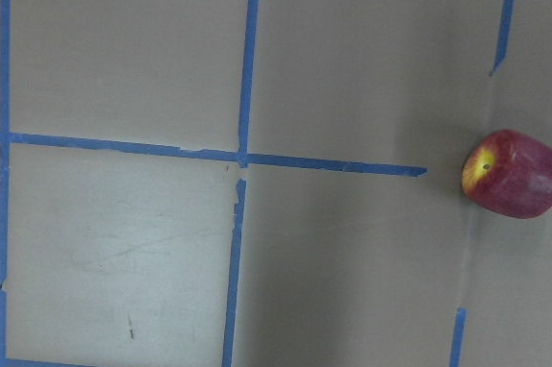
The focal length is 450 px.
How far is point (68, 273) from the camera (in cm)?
46.3
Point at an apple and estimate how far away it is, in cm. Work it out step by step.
Position in the image: (508, 168)
Edges: (506, 129), (506, 215)
Size in the image = 215 - 129 = 86 px
Real size: about 8.0 cm
Depth = focal length * real size / size in the image = 450 * 8.0 / 86 = 41.9 cm
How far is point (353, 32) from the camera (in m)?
0.431
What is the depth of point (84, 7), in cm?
42.9
